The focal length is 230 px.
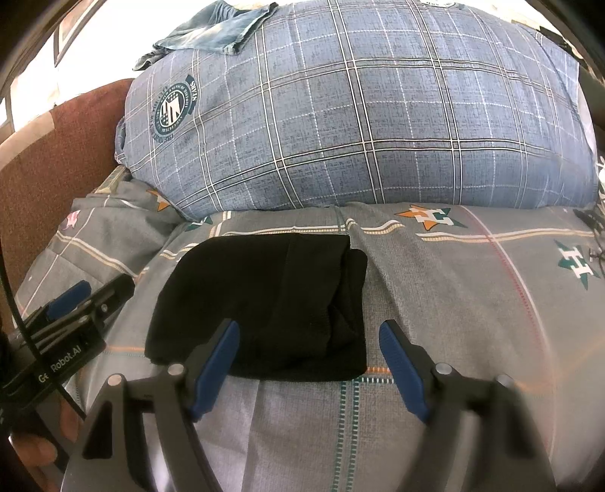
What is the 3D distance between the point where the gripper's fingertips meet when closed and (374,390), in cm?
8.6

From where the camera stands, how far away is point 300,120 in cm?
34.2

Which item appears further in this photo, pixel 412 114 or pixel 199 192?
pixel 199 192

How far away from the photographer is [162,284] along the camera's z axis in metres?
0.314

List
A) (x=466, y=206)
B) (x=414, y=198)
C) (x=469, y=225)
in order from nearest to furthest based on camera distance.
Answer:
(x=469, y=225) < (x=466, y=206) < (x=414, y=198)

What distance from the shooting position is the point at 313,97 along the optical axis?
0.321 meters

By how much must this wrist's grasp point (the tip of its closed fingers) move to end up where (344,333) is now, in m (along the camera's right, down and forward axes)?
(0.026, 0.018, 0.035)

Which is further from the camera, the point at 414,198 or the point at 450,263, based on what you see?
the point at 414,198

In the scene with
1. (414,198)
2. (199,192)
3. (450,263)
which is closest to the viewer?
(450,263)

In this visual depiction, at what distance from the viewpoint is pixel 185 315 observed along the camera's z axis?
186 mm

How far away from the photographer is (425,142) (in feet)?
1.022

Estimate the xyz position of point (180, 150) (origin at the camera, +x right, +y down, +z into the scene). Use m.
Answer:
(-0.271, -0.234, 0.404)

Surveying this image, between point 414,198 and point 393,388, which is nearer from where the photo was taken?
point 393,388

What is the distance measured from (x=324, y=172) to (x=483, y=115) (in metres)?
0.314

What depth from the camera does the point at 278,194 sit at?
41.8 centimetres

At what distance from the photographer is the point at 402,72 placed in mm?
268

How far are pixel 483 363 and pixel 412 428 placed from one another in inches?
3.19

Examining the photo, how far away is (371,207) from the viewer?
34.5 centimetres

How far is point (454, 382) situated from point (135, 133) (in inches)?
27.55

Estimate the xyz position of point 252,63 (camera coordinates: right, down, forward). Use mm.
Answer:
(-102, -364, 308)

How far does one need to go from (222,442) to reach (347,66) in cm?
51.6

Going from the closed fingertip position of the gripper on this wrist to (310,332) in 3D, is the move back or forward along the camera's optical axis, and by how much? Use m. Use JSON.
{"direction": "forward", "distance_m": 0.036}

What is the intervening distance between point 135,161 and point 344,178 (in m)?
0.517

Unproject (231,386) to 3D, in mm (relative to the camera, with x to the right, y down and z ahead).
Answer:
(-68, 114, 180)

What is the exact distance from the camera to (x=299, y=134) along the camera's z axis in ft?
1.157

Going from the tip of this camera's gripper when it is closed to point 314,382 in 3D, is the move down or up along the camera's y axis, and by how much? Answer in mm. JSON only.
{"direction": "down", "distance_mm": 64}

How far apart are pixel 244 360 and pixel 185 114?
19.13 inches
